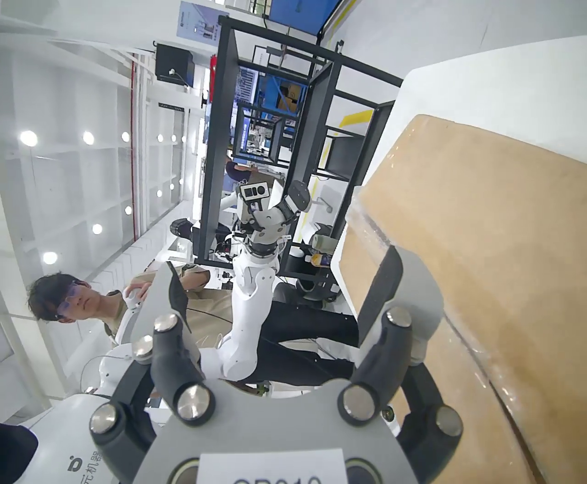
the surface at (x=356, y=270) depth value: 0.333 m
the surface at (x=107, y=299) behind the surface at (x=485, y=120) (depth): 0.609 m
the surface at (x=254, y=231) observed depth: 0.412 m
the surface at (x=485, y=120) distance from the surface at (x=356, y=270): 0.311 m
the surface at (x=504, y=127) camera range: 0.283 m
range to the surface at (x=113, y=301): 0.930 m
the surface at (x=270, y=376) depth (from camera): 0.843 m
